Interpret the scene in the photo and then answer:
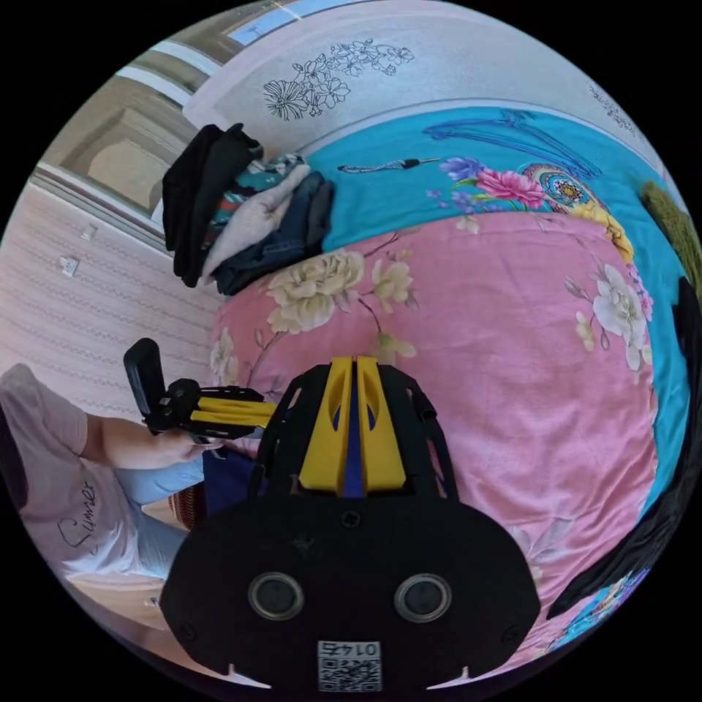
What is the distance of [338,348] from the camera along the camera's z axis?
10.77 inches

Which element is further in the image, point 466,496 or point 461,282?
point 461,282

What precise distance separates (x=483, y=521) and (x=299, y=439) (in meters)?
0.067

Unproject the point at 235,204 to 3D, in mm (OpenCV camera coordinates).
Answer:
(-207, -281, 282)

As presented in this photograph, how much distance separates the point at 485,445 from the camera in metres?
0.160

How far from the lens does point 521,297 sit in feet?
0.562

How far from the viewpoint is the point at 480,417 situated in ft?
0.555

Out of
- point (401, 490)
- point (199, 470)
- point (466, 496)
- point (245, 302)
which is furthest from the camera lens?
point (199, 470)

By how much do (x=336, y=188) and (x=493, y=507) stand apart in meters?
0.612

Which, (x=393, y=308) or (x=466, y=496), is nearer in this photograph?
(x=466, y=496)

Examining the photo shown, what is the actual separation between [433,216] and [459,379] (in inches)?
9.80

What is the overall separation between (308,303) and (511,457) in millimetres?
330

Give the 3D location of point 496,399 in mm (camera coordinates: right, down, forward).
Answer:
(143, 41, 164)

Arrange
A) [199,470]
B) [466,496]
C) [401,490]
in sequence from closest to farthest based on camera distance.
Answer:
1. [401,490]
2. [466,496]
3. [199,470]

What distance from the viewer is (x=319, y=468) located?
63mm

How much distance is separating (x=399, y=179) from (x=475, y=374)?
39.6cm

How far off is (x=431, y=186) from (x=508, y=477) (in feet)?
1.444

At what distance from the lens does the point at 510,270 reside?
7.18 inches

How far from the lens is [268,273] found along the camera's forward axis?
400mm

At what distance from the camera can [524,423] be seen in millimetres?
145

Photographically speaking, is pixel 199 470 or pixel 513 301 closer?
pixel 513 301

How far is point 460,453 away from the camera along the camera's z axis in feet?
0.559

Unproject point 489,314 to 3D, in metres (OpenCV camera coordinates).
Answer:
(0.151, -0.045, 0.186)
